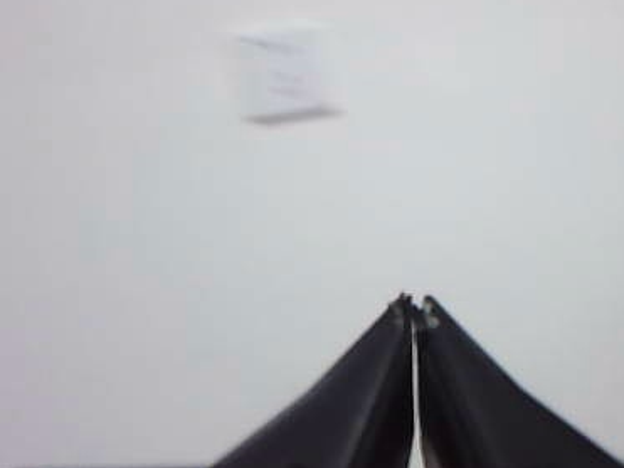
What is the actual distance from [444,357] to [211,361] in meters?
0.73

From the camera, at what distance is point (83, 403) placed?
808mm

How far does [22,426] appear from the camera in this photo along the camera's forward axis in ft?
2.65

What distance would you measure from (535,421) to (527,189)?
2.493 feet

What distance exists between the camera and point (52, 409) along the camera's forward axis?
806 millimetres

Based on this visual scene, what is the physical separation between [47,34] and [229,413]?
414mm

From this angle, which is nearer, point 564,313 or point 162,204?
point 162,204

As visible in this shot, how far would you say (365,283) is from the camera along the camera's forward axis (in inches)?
32.10

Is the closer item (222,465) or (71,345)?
(222,465)

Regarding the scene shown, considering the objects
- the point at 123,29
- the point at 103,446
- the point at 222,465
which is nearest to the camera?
the point at 222,465

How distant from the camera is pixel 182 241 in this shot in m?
0.79

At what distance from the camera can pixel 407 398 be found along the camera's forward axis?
11.7 centimetres

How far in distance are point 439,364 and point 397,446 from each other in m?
0.01

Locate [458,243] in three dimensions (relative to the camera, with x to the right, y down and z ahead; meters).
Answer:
(0.158, 0.011, 0.817)

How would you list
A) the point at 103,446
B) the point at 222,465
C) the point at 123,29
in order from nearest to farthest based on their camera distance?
1. the point at 222,465
2. the point at 123,29
3. the point at 103,446

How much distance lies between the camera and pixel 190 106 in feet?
2.53

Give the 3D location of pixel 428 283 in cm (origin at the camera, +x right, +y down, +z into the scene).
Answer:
(12.5, 5.4, 82.1)

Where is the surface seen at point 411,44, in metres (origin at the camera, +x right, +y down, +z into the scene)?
(0.103, -0.198, 0.782)

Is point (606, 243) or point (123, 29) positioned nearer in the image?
point (123, 29)

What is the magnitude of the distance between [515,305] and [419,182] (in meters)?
0.18

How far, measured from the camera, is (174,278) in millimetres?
796

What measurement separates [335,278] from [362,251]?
0.130 feet

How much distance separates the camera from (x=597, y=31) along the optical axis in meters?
0.79
